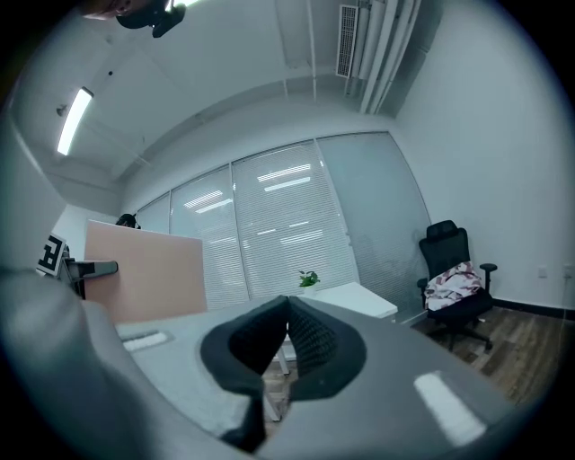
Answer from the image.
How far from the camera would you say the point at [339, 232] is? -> 1.31 m
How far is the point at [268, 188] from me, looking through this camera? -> 1.51 m
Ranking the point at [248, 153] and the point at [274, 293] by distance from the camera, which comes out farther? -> The point at [248, 153]
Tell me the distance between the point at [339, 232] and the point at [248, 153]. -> 1.51 m
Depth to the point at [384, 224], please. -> 1.26 m
